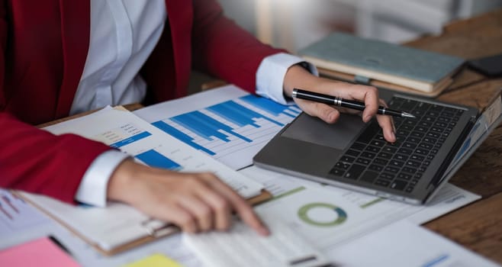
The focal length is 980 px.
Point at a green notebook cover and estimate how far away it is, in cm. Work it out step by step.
Position in the image: (383, 60)
Opposite edges: (299, 51), (458, 68)
Span in the image = sqrt((458 - 299)**2 + (68 - 51)**2) = 160 px
Actual span ~ 21.4 cm
Depth = focal length * actual span / span in the image = 980 * 21.4 / 160 = 131.1 cm
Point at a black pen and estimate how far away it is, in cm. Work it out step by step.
Position in the image: (344, 102)
Opposite edges: (294, 93), (414, 116)
Span in the image = sqrt((414 - 294)**2 + (116 - 93)**2) = 122 px
Actual span ~ 13.9 cm
Depth = focal length * actual span / span in the image = 980 * 13.9 / 122 = 111.7 cm
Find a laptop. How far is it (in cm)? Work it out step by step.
Position in the image: (371, 150)
Opposite edges: (253, 159), (462, 141)
Span in the image = sqrt((462 - 253)**2 + (159 - 141)**2) = 210 px
Actual span ~ 22.2 cm
Depth = focal length * actual span / span in the image = 980 * 22.2 / 210 = 103.6 cm
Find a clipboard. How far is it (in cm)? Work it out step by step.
Position in the image: (147, 223)
Opposite edges: (14, 194), (271, 198)
Span in the image = sqrt((271 - 14)**2 + (198 - 194)**2) = 257 px
Actual span ~ 24.1 cm
Depth = focal length * actual span / span in the image = 980 * 24.1 / 257 = 91.9 cm
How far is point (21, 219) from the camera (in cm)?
94.8
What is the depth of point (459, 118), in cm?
111.6
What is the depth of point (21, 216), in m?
0.953
